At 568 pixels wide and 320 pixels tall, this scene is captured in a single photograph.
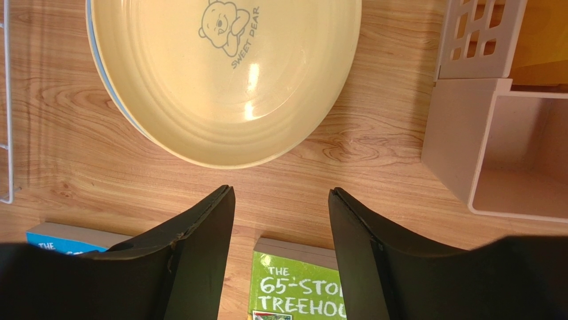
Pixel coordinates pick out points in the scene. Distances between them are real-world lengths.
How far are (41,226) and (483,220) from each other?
0.436 meters

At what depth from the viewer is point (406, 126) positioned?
0.750 feet

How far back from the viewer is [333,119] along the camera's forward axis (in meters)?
0.237

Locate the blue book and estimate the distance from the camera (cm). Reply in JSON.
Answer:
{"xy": [60, 240], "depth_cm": 29.2}

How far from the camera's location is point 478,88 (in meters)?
0.150

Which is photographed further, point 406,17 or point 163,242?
point 406,17

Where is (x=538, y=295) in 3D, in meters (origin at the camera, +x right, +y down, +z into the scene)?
(0.028, 0.015, 0.031)

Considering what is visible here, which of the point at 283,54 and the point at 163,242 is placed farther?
the point at 283,54

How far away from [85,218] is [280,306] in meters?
0.228

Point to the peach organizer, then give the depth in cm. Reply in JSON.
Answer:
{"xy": [506, 147], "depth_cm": 21.7}

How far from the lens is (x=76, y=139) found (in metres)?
0.285

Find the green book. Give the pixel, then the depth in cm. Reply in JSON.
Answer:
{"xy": [300, 290], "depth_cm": 25.5}

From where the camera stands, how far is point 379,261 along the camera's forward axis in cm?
7.1

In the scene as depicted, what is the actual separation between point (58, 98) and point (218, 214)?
0.261 m

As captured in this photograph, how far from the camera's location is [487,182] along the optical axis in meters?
0.193

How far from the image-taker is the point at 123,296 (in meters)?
0.055

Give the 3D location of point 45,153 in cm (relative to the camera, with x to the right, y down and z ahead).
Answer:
(-24.5, -0.6, 29.5)

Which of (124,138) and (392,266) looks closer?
(392,266)

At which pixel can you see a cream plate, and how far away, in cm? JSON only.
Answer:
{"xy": [220, 80], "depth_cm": 23.4}

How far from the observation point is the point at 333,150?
0.799ft

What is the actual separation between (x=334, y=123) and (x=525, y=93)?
4.97 inches
